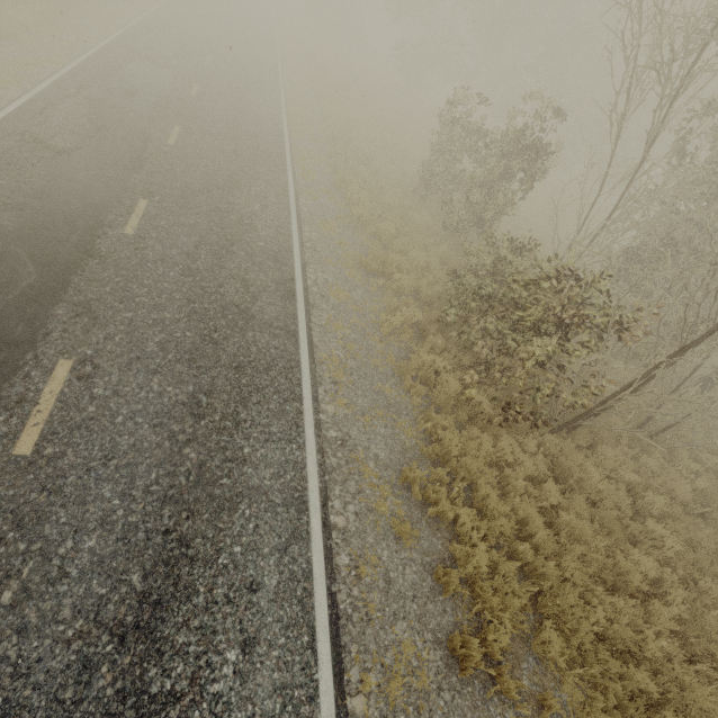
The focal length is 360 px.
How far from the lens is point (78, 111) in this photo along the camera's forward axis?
401 inches

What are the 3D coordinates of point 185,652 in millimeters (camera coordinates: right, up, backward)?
(-1807, -3048, -3745)

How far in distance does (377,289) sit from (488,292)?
302 centimetres

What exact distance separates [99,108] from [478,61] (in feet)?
94.4

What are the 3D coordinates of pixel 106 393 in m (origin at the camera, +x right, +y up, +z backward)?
(-3.63, -0.49, -5.18)

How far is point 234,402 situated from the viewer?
587 cm

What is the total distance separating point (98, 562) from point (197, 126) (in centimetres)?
1325

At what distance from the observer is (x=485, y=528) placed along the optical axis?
19.2 ft

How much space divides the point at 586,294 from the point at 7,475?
9555mm

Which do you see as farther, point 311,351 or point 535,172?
point 535,172

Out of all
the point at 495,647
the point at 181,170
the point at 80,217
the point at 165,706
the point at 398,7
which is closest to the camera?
the point at 165,706

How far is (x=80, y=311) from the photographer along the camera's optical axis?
5911 millimetres

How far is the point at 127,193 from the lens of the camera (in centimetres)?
842

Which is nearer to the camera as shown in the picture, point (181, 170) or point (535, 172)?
point (181, 170)

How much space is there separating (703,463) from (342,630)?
1085 cm

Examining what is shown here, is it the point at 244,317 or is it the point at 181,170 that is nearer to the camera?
the point at 244,317

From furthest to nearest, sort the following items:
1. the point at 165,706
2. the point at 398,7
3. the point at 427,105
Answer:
the point at 427,105 > the point at 398,7 > the point at 165,706

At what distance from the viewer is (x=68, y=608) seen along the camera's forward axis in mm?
3632

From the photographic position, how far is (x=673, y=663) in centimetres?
578

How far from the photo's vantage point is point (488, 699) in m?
4.61

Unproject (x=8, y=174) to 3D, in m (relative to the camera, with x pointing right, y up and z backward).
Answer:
(-7.31, 3.84, -7.52)

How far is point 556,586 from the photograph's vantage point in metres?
5.42
